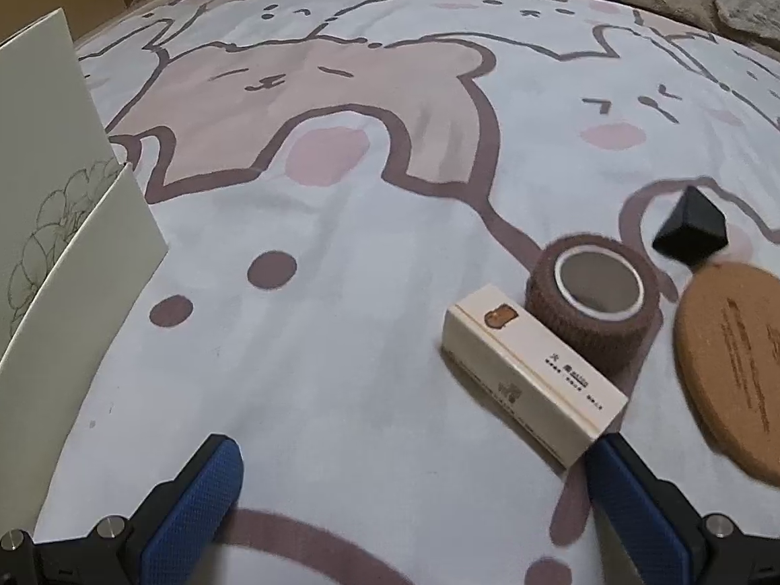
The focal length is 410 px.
1. After a left-right mirror of this image, would the brown tape roll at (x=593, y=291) sit in the left or right half?
left
2. If something struck the brown tape roll on its left as seen in the photo, would the brown tape roll move toward the middle or the edge of the frame?
the edge
3. Suppose someone pokes the black cube at (x=694, y=229) so it slides left in the picture; does it go toward the centre or away from the centre of the frame?
toward the centre
